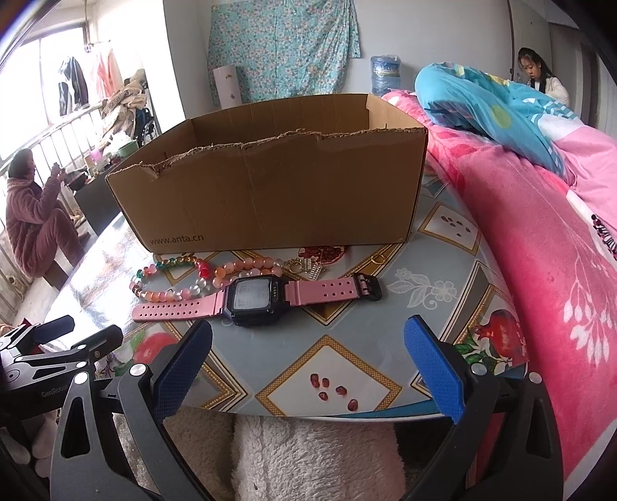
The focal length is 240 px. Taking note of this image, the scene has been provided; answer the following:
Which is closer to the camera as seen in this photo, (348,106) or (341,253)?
(341,253)

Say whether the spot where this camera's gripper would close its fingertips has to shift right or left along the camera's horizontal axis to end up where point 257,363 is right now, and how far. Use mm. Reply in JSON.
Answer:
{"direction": "left", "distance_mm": 35}

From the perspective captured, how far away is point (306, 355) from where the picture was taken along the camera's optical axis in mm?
154

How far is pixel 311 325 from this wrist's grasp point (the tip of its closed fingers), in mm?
44

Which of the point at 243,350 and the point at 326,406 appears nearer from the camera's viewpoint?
the point at 326,406

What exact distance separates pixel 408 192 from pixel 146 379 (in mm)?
205

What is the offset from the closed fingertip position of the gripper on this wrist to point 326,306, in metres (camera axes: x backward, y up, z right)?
(-0.051, -0.004, 0.015)

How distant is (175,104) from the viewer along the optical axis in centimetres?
135.6

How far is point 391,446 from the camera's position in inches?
4.84

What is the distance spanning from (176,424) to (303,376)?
113 millimetres

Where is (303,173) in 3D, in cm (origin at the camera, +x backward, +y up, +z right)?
(-17.1, 6.1, -0.1)

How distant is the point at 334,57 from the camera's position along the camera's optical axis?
1.50 metres

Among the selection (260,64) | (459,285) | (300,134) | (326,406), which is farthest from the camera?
(260,64)

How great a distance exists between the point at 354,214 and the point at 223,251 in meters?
0.14

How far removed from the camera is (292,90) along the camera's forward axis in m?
1.76

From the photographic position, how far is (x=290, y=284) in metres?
0.18

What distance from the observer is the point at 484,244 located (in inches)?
8.04

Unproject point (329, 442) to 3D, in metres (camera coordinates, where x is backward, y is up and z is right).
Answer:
(-0.119, -0.123, 0.016)

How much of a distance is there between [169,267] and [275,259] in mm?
122

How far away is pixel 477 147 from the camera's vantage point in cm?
31.5

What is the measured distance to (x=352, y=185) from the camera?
176 mm

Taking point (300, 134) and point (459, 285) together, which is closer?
point (300, 134)

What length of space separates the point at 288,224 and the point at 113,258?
26.2 cm

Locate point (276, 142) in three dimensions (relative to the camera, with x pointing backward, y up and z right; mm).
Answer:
(-152, 79, -20)

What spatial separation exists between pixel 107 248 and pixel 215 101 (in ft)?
6.99

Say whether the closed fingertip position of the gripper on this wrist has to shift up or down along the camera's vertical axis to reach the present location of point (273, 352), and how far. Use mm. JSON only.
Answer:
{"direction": "down", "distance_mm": 32}

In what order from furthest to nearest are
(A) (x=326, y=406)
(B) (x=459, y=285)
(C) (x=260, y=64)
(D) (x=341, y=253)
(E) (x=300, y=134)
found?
(C) (x=260, y=64) → (D) (x=341, y=253) → (B) (x=459, y=285) → (E) (x=300, y=134) → (A) (x=326, y=406)
